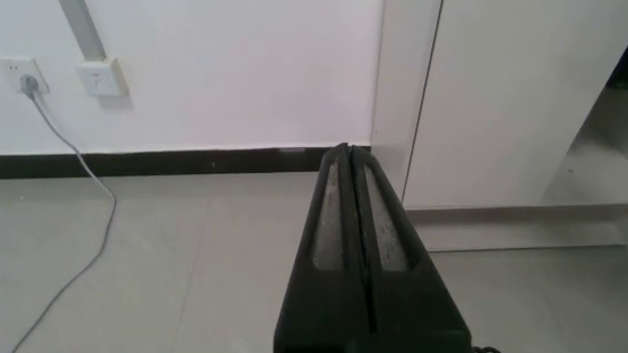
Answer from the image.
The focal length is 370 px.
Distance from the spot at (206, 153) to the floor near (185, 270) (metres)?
Roughly 0.289 metres in a straight line.
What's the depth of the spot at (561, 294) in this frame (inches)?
28.2 inches, roughly.
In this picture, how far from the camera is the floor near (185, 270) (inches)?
The depth is 29.3 inches.
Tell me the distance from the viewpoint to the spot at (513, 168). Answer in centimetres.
61.8 centimetres or so.
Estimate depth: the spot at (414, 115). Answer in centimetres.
Somewhere near 54.3 centimetres.
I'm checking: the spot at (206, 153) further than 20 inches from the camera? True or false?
True
